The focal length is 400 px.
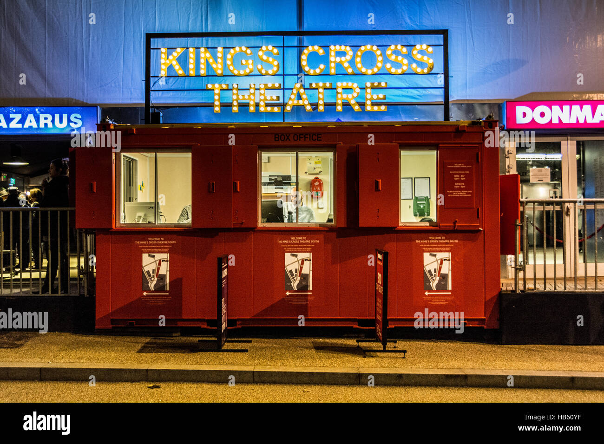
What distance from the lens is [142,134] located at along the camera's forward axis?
6.53 meters

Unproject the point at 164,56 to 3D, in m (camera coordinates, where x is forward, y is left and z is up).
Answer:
(7.81, 2.65, 3.20)

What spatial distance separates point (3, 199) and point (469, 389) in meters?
11.0

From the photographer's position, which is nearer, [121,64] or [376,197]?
[376,197]

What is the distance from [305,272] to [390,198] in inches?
70.3

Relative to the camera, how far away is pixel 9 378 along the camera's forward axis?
16.9 feet

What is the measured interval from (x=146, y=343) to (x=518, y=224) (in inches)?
240

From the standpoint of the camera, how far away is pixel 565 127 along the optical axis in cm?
966

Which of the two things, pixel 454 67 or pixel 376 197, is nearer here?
pixel 376 197

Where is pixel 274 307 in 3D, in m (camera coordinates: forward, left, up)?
(6.52, 0.45, -1.38)

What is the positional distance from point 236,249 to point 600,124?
30.2 ft

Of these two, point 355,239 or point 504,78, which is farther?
point 504,78

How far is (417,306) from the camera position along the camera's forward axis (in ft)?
21.2

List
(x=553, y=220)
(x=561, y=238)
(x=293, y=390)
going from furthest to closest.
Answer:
1. (x=561, y=238)
2. (x=553, y=220)
3. (x=293, y=390)

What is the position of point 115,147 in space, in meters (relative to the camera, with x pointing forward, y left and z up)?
(6.52, 3.01, 1.20)

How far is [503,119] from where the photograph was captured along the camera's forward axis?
9773 mm

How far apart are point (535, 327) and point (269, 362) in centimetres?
412

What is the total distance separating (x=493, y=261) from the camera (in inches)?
255

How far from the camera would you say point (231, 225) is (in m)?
6.41

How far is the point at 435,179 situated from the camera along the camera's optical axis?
23.3 feet

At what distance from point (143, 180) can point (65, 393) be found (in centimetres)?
348

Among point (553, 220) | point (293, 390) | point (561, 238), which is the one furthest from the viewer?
point (561, 238)

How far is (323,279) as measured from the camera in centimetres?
650
